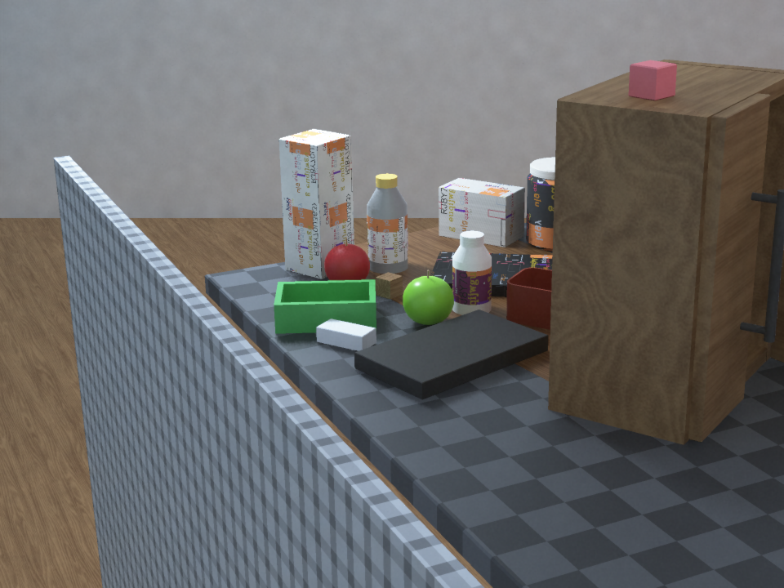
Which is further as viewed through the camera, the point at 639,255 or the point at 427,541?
the point at 639,255

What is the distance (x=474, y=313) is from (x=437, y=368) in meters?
0.176

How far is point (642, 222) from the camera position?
121.0 centimetres

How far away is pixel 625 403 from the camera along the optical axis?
1282 millimetres

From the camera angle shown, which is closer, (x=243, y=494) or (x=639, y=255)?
(x=243, y=494)

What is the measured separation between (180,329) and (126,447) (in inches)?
15.45

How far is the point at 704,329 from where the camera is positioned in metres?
1.217

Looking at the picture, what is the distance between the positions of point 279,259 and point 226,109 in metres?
0.763

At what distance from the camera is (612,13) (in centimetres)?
492.5

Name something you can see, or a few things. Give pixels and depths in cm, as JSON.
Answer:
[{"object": "tray", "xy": [325, 305], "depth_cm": 154.4}, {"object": "bottle", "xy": [472, 274], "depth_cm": 158.0}]

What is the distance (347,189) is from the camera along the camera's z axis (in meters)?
1.742

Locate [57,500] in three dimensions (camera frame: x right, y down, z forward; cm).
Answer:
(-82.2, 50.7, 308.2)

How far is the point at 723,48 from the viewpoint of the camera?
4947 millimetres

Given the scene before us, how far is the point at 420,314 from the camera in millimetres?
1546

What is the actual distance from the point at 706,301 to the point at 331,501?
0.517 meters

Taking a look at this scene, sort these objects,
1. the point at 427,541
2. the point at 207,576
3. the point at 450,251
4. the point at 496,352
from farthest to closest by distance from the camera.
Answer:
the point at 450,251 → the point at 496,352 → the point at 207,576 → the point at 427,541

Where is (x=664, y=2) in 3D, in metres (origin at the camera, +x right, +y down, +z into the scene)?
(1.064, -1.141, 4.898)

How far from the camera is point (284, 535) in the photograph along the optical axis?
95.8 cm
